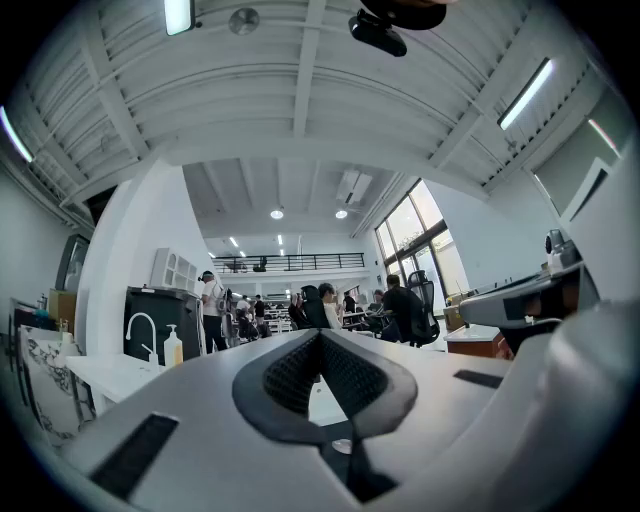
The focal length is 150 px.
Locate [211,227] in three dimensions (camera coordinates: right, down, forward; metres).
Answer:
(-5.151, -1.365, 6.299)

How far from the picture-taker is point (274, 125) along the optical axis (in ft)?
4.064

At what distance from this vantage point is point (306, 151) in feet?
4.582

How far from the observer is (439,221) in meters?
3.864

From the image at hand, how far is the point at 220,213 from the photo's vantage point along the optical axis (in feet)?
21.267

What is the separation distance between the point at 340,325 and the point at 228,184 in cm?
677.0

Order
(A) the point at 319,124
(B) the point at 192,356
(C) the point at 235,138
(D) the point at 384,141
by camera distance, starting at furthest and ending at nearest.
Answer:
(D) the point at 384,141 → (A) the point at 319,124 → (C) the point at 235,138 → (B) the point at 192,356

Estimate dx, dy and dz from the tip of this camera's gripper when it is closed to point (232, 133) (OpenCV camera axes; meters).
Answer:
(-0.882, -1.294, 1.044)

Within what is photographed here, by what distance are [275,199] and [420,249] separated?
6470mm

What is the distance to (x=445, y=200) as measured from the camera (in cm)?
334.0

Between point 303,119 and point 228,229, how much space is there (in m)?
6.859

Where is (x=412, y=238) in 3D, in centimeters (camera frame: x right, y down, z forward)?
(350.3, -65.5, 513.0)

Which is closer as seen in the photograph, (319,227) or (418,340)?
(418,340)

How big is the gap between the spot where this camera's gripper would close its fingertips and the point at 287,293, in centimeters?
724.8

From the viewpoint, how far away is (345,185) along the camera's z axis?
5702 mm

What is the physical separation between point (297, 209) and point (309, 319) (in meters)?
6.542

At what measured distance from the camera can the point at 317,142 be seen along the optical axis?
4.382 feet

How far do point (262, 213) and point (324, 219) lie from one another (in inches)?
126.48

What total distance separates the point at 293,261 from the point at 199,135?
6.391m

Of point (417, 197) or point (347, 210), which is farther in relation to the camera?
point (347, 210)

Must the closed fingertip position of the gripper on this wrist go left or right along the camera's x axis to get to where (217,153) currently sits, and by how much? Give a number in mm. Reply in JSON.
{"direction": "left", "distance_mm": 1052}

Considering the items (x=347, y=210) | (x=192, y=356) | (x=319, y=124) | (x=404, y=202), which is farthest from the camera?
(x=347, y=210)

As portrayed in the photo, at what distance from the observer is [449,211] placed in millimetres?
3256

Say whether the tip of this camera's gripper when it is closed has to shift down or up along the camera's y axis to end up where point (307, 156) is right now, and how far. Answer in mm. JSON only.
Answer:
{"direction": "up", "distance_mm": 1121}

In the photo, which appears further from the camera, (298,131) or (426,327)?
(426,327)

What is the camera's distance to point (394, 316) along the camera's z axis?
170.5 centimetres

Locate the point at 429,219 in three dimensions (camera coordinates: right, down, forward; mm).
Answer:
(3641, -1204, 4274)
